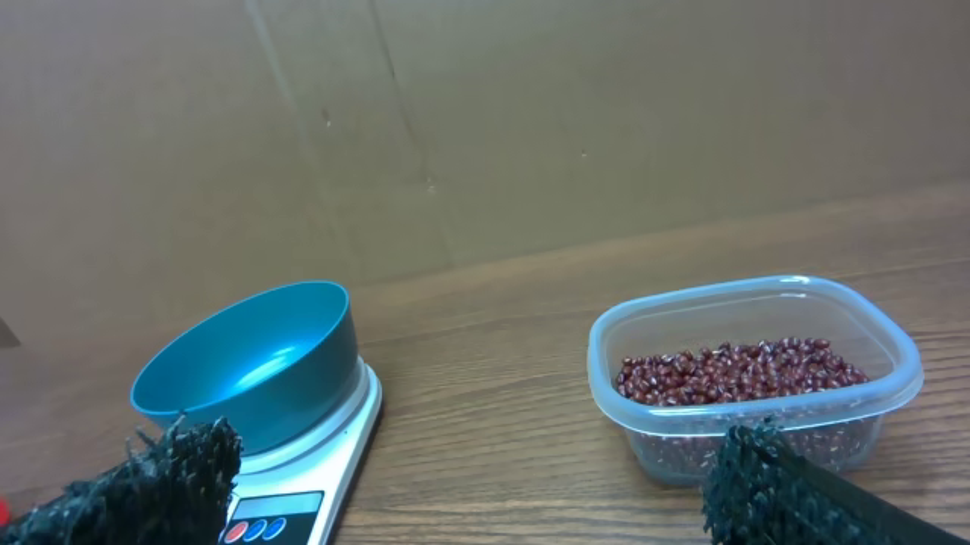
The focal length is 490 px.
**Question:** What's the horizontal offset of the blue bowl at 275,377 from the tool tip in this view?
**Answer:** Something like 13.5 centimeters to the left.

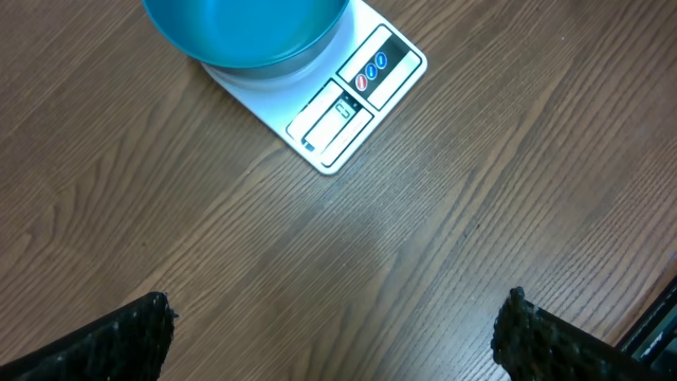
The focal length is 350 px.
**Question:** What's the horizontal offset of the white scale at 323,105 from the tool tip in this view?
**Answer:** Something like 1.5 centimeters to the left.

